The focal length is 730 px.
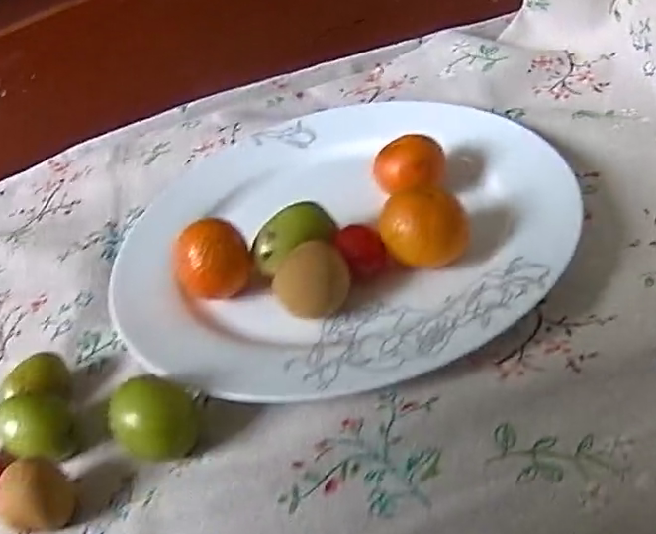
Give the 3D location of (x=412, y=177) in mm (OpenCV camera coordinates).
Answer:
(36, -39, 317)

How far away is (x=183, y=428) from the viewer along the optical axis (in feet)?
0.785

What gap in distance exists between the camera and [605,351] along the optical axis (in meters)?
0.236

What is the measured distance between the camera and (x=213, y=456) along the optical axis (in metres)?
0.244

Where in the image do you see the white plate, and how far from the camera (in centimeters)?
(450, 347), 24.2 centimeters

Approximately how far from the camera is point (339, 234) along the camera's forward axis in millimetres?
295

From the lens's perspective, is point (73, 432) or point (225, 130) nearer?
point (73, 432)

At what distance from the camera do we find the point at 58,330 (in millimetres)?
324

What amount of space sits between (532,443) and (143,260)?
0.639 feet

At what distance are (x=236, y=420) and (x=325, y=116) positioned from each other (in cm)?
19.8

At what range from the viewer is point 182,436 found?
0.786ft

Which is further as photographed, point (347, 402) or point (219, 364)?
point (219, 364)

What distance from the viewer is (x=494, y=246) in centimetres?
29.0

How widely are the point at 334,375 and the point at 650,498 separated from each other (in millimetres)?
110

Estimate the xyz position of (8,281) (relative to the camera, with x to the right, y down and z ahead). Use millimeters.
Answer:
(-175, 3, 380)

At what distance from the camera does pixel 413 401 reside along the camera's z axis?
23.7 cm

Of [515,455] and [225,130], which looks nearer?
[515,455]

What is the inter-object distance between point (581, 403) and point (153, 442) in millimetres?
142
